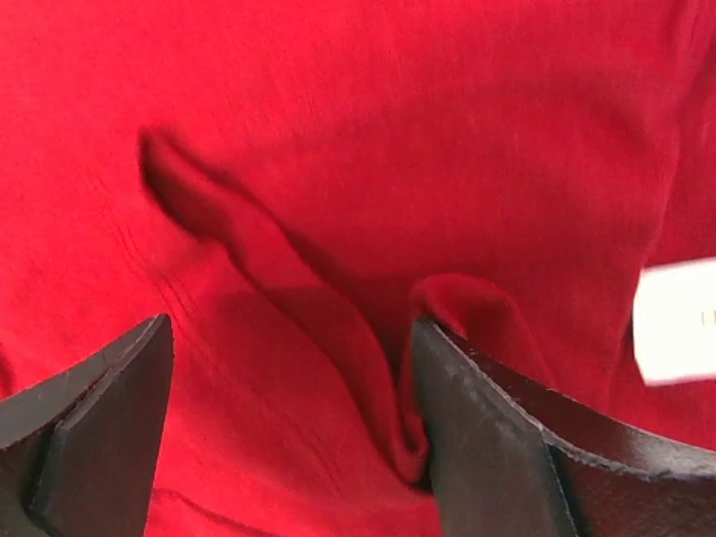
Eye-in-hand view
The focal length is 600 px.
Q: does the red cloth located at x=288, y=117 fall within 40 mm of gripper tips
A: no
